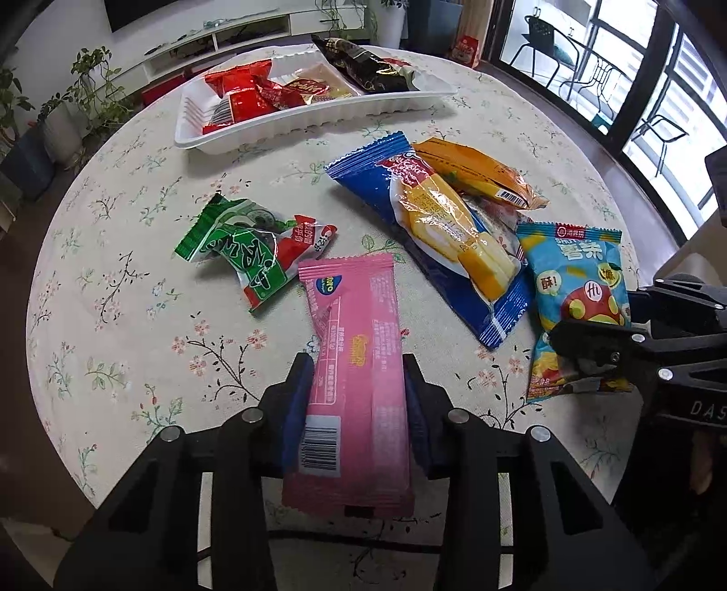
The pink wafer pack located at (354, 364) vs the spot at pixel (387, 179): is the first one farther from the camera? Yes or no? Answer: No
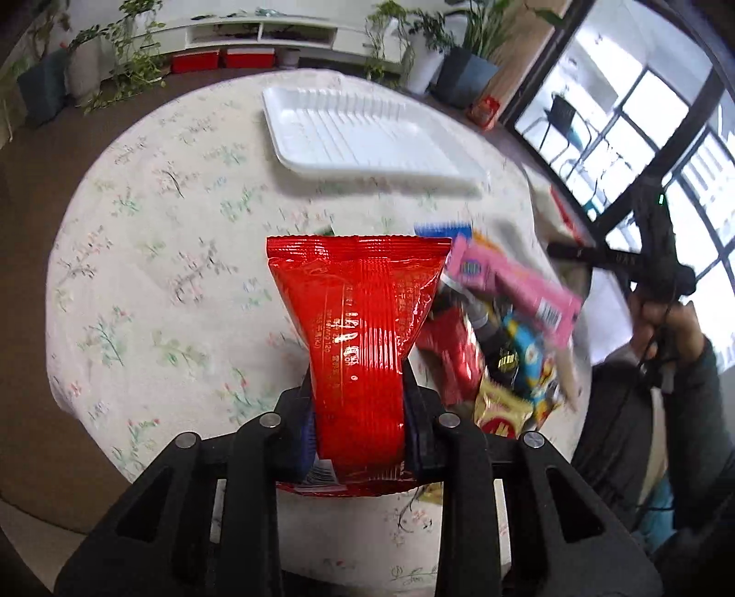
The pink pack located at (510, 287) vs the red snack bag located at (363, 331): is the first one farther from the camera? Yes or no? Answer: Yes
